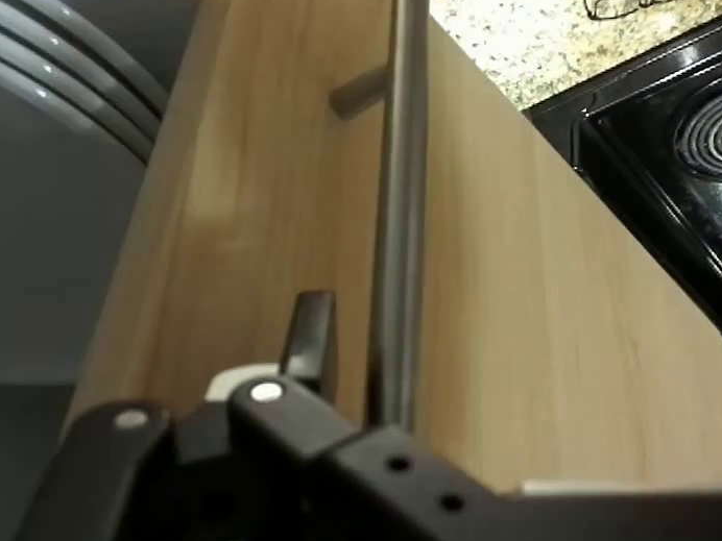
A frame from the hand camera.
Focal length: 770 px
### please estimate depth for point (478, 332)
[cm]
26.0 cm.

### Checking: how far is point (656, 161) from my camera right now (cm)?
113.4 cm.

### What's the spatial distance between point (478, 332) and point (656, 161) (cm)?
98.3 cm.

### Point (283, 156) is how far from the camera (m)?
0.205 m.

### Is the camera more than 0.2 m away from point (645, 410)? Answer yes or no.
Yes.

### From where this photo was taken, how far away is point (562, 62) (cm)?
106.1 cm.

